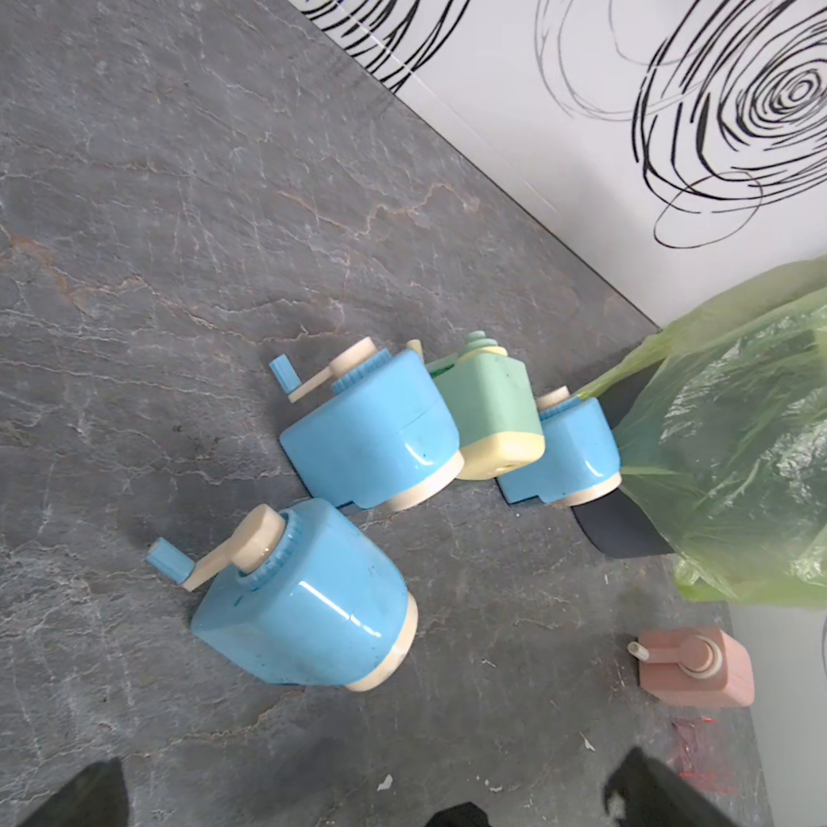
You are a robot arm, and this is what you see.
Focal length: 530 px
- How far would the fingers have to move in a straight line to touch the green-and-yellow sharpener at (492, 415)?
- 0.252 metres in a straight line.
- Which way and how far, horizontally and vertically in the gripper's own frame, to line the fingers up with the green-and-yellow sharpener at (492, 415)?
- The gripper should go 0.073 metres to the right and 0.023 metres down.
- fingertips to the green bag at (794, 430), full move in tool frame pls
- Measured from the fingertips in the end effector's frame, the green bag at (794, 430) lies 0.261 metres to the right, 0.033 metres down and 0.242 metres forward.
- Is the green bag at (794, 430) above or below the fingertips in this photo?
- In the photo, the green bag at (794, 430) is above the fingertips.
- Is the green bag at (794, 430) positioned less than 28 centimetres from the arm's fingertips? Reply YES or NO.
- NO
